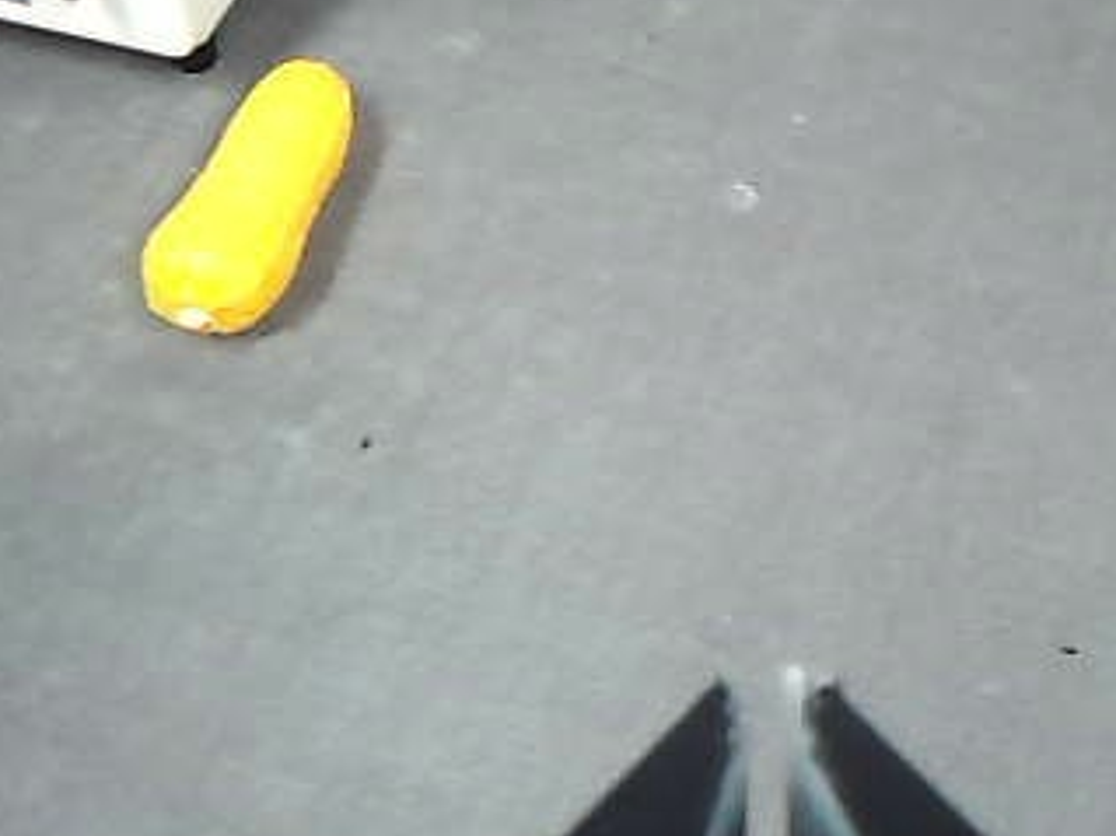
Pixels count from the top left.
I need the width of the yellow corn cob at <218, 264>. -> 4.1 centimeters
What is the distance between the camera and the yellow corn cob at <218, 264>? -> 53.3 centimeters
